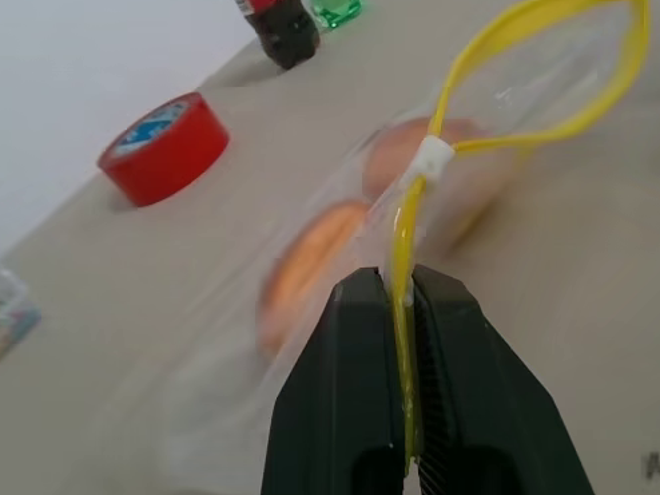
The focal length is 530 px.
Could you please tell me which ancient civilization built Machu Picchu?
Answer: Machu Picchu was built by the Inca civilization.
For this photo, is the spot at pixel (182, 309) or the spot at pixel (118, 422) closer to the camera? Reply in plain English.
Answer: The spot at pixel (118, 422) is in front.
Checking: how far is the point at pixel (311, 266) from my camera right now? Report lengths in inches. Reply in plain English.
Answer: About 8.8 in from the camera.
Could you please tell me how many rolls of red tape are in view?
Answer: There is one roll of red tape in view.
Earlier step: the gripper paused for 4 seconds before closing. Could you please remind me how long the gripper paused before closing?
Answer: The gripper paused for 4 seconds before closing.
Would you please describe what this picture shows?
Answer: A dark gripper holds a yellow drawstring on a clear plastic bag with orange-brown items inside, above a pale surface with a few other objects on it.
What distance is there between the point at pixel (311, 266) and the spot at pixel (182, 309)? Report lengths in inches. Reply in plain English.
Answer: It comes to 4.7 in.
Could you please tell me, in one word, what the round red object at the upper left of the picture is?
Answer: Tape
